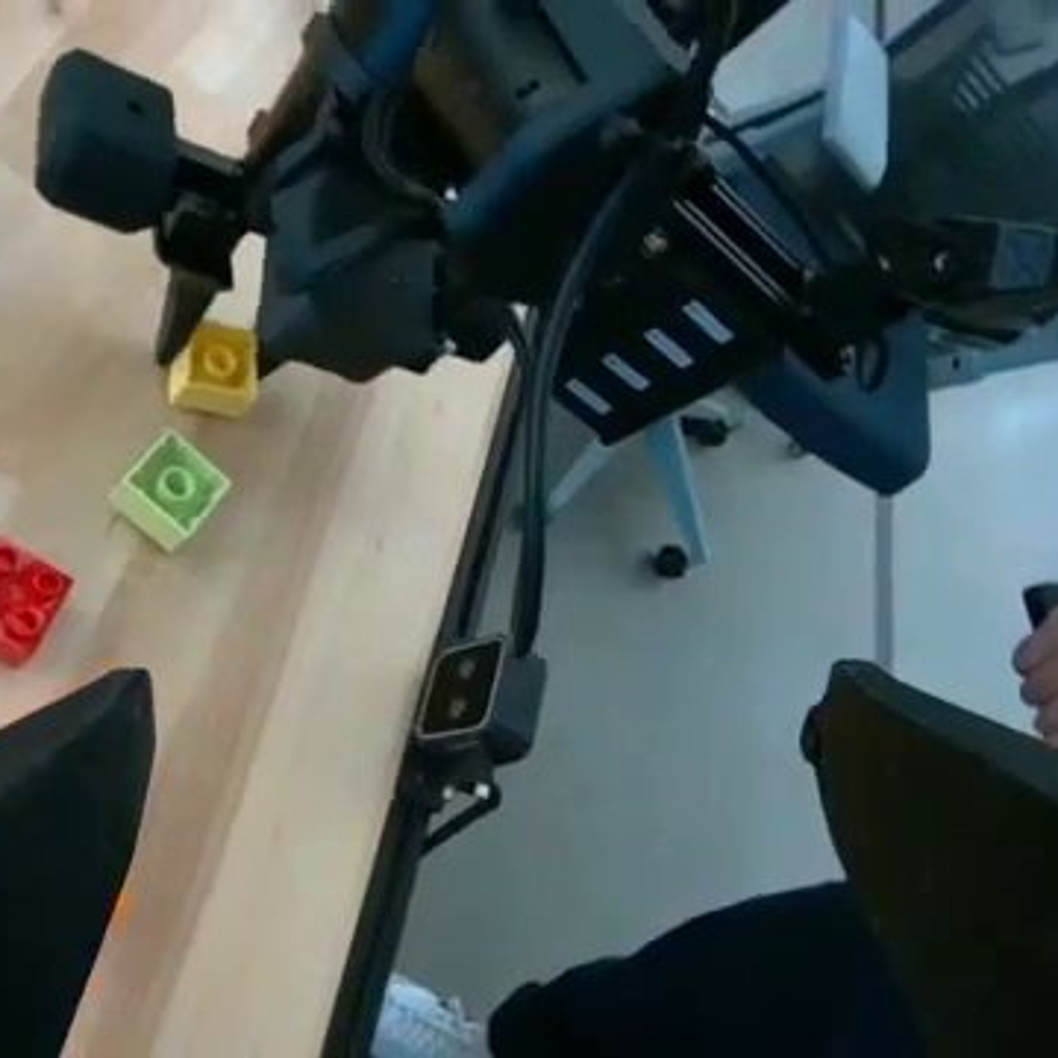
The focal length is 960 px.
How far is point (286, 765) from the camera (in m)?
0.37
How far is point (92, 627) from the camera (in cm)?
34.5
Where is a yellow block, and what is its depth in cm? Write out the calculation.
Pixel: (213, 371)
Edge pixels: (207, 413), (224, 327)
Span in the image = sqrt((224 - 207)^2 + (413 - 327)^2) = 88 px
Actual span: about 3.6 cm
Distance from the camera = focal length * actual span / span in the image = 960 * 3.6 / 88 = 39.3 cm
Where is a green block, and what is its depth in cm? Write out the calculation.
Pixel: (171, 489)
Edge pixels: (138, 528), (202, 456)
Span in the image = sqrt((202 - 138)^2 + (528 - 456)^2) = 96 px
Actual span: about 3.8 cm
Distance from the camera = focal length * actual span / span in the image = 960 * 3.8 / 96 = 38.0 cm
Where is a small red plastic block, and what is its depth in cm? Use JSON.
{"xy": [16, 589], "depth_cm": 31.6}
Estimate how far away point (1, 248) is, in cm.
37.4
